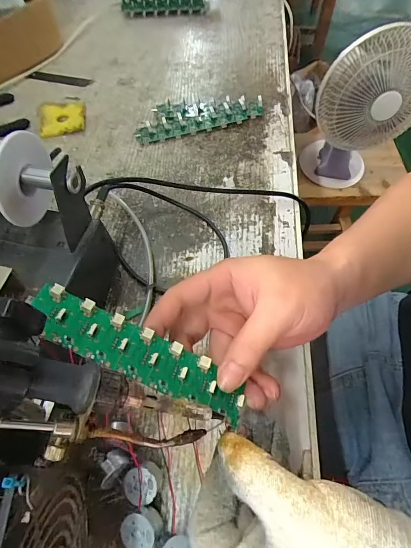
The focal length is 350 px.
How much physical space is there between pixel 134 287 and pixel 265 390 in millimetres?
163

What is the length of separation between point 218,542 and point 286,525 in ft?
0.132

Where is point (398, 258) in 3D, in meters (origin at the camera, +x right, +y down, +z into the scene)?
(0.163, -0.013, 0.295)

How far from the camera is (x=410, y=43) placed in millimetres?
548

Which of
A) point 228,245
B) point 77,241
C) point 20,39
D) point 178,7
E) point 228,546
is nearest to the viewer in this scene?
point 228,546

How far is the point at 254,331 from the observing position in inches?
8.36

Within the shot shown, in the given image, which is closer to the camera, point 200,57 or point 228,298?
point 228,298

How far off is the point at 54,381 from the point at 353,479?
37.7cm

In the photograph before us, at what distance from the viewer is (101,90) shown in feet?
1.582

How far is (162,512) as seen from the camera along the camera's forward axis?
24.0cm

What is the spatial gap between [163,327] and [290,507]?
118mm

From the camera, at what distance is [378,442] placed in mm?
351

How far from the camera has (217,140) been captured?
1.405 feet

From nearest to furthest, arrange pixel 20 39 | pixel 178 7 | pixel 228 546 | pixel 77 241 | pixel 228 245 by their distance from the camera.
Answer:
pixel 228 546, pixel 77 241, pixel 228 245, pixel 20 39, pixel 178 7

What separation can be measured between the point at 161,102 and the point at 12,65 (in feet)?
0.848

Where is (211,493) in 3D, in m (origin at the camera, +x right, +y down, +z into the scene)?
(0.003, 0.118, 0.188)

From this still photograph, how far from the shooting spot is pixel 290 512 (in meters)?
0.158

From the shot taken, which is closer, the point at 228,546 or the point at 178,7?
the point at 228,546

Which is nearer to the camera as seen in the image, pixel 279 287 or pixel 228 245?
pixel 279 287

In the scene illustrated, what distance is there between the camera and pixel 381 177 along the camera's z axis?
32.16 inches

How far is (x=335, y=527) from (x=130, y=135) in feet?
1.386

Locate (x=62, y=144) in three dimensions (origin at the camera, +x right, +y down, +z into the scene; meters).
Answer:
(-0.176, -0.159, 0.428)

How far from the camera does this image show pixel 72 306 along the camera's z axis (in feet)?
0.687
